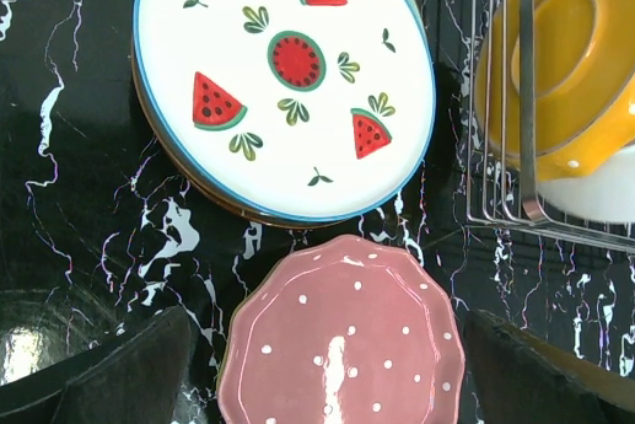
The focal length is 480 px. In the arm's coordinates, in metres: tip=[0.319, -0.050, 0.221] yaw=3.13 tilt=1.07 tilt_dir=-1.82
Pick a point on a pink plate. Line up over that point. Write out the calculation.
Pink plate: at (340, 413)
Going straight down, the gripper lands at: (211, 325)
Error right in the image ≈ 0.091 m
Error up in the image ≈ -0.061 m
Image right, in the arm's axes = (cos(yaw), sin(yaw)) = (cos(3.13), sin(3.13)) = (-1.000, 0.012)
Image up, in the arm's axes = (-sin(yaw), cos(yaw)) = (-0.012, -1.000)
Move = error right × image right + error up × image up = 0.091 × (-1.000, 0.012) + (-0.061) × (-0.012, -1.000) = (-0.090, 0.062) m
Target = tip + move = (0.319, -0.050) + (-0.090, 0.062) = (0.229, 0.012) m
Length of the move = √((-0.090)² + 0.062²) = 0.109 m
Lined up already (within 0.02 m)? 0.109 ≥ 0.02, so no
